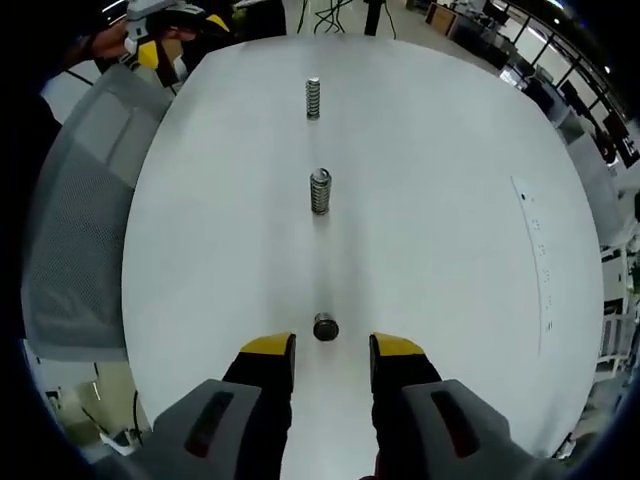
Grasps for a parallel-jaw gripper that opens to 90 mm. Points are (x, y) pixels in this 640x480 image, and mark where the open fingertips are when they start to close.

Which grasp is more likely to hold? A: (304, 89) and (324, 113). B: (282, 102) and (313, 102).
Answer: A

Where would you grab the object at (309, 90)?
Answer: [[297, 101], [328, 100]]

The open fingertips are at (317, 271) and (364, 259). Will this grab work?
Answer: No

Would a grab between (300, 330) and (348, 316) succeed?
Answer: Yes

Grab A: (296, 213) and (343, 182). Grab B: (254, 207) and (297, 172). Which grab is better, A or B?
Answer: A

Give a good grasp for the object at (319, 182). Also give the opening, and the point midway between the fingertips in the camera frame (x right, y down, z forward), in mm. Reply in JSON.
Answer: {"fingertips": [[297, 195], [342, 196]], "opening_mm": 37, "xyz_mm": [-8, -40, 172]}

